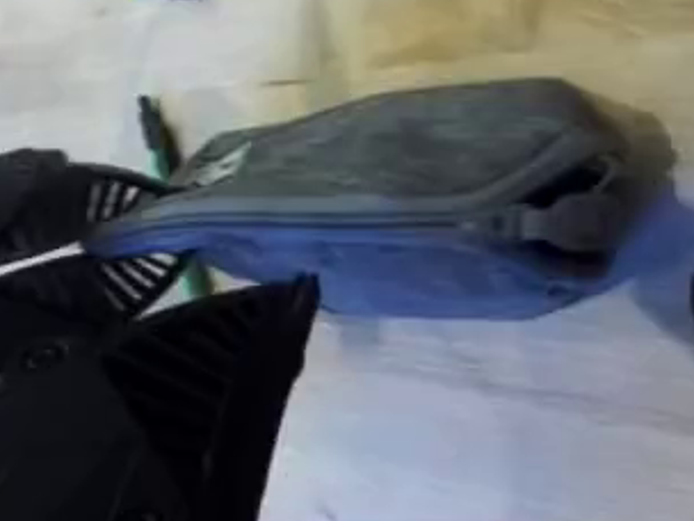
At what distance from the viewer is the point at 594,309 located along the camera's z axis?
297 millimetres

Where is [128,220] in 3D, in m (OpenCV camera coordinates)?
(-0.080, -0.016, 0.334)

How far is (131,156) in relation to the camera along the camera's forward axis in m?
0.523

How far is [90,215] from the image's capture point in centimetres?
35.1

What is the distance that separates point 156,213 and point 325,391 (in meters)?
0.136

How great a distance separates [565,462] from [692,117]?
140mm

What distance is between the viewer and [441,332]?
355 mm

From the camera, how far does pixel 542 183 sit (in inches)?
9.72

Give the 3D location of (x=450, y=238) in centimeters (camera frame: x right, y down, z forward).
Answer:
(3.1, -0.6, 24.7)

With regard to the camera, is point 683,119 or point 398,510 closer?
point 683,119

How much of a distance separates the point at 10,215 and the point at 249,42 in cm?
14.8

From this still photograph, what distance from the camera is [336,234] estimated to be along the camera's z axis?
26.9 cm

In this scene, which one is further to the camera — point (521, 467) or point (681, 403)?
point (521, 467)

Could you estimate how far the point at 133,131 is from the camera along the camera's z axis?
51.8 centimetres

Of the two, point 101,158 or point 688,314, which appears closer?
point 688,314

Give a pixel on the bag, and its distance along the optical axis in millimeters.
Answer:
(398,195), 257 millimeters

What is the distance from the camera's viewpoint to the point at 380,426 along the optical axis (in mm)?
389

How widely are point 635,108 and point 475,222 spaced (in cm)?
8.1
